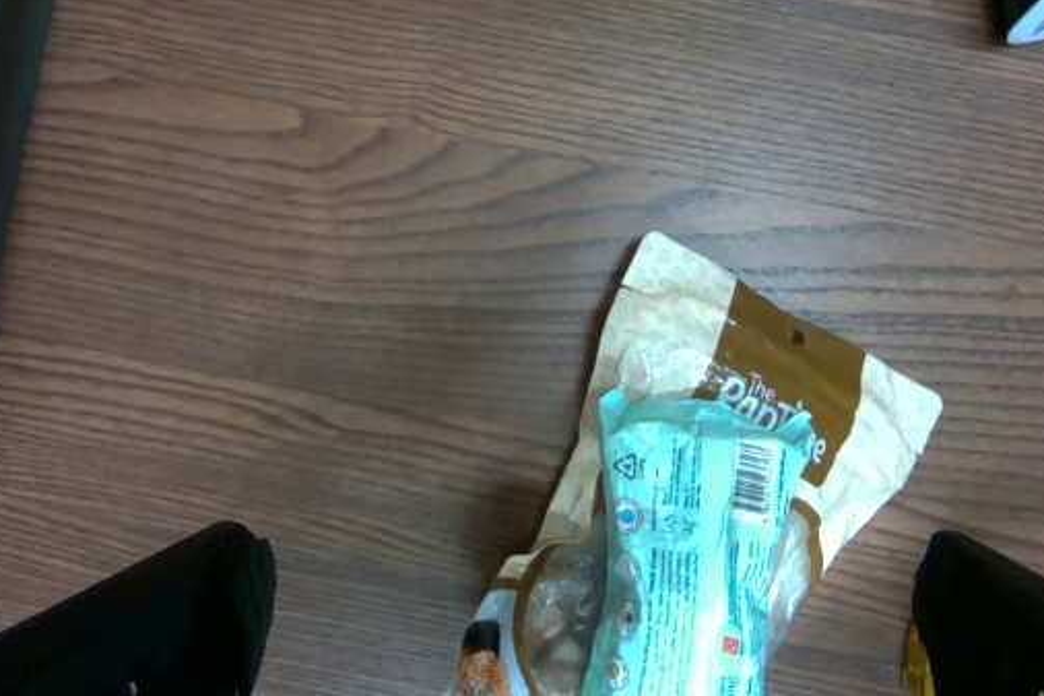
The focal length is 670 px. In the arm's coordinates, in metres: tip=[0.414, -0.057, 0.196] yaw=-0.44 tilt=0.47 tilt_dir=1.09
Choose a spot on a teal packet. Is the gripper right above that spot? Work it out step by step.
Teal packet: pixel (700, 469)
Where the gripper would land: (571, 409)
Gap right in the image ≈ 0.046 m
Gap up in the image ≈ -0.016 m
Image right, in the arm's axes = (cos(yaw), sin(yaw)) = (cos(-0.44), sin(-0.44)) = (0.905, -0.426)
Image up, in the arm's axes = (-sin(yaw), cos(yaw)) = (0.426, 0.905)
Move = gap right × image right + gap up × image up = 0.046 × (0.905, -0.426) + (-0.016) × (0.426, 0.905) = (0.035, -0.034) m
Goal = tip + move = (0.414, -0.057) + (0.035, -0.034) = (0.449, -0.091) m
Length of the move = √(0.035² + (-0.034)²) = 0.049 m
Lined up (within 0.02 m)? 0.049 ≥ 0.02, so no
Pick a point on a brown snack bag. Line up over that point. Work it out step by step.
Brown snack bag: pixel (700, 343)
Where the gripper would land: (571, 409)
Gap right in the image ≈ 0.049 m
Gap up in the image ≈ 0.030 m
Image right, in the arm's axes = (cos(yaw), sin(yaw)) = (cos(-0.44), sin(-0.44)) = (0.905, -0.426)
Image up, in the arm's axes = (-sin(yaw), cos(yaw)) = (0.426, 0.905)
Move = gap right × image right + gap up × image up = 0.049 × (0.905, -0.426) + 0.030 × (0.426, 0.905) = (0.057, 0.006) m
Goal = tip + move = (0.414, -0.057) + (0.057, 0.006) = (0.471, -0.051) m
Length of the move = √(0.057² + 0.006²) = 0.057 m
Lined up to begin with (within 0.02 m)? 0.057 ≥ 0.02, so no
